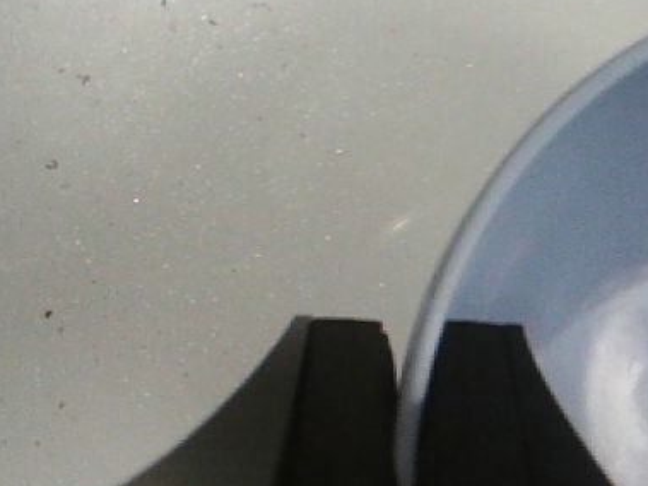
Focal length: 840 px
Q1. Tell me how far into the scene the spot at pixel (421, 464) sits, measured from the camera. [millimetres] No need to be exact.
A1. Roughly 87 mm.

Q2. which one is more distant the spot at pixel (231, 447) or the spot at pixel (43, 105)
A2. The spot at pixel (43, 105).

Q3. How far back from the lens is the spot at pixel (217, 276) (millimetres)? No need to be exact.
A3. Roughly 215 mm.

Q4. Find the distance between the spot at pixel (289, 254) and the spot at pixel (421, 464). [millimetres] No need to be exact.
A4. Roughly 132 mm.

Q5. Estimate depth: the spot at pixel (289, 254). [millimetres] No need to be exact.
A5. Roughly 216 mm.

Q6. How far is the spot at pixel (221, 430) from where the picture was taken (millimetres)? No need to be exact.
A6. Roughly 89 mm.

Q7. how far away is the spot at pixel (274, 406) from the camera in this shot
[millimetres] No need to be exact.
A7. Roughly 93 mm.

